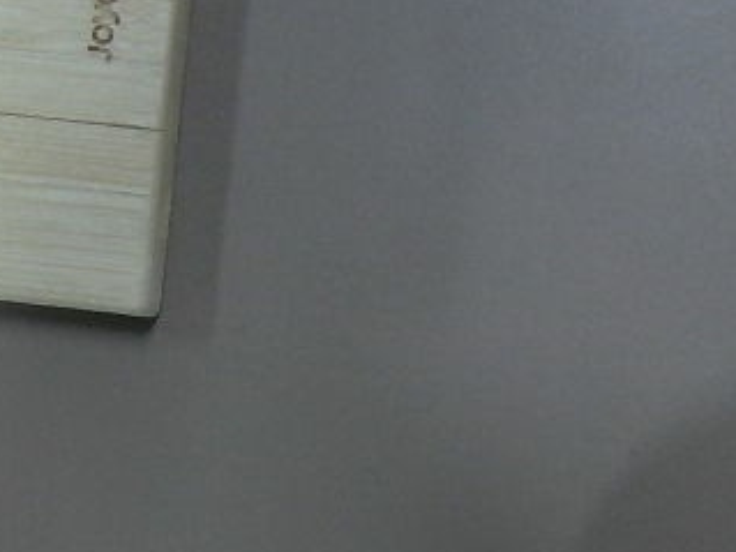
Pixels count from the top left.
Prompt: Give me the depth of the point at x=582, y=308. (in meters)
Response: 0.372 meters

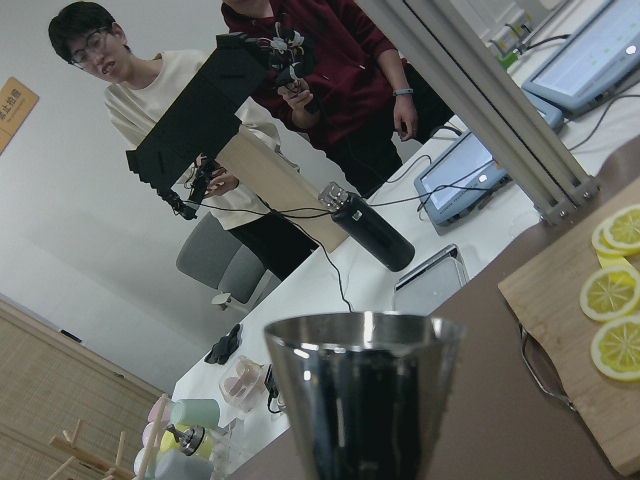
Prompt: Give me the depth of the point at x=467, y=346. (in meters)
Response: 0.549 meters

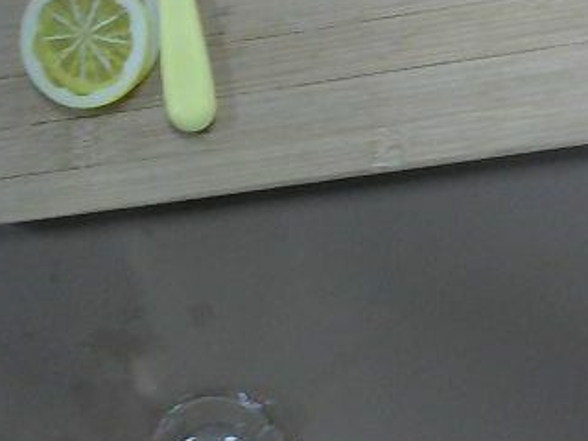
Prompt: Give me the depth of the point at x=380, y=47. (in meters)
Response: 0.355 meters

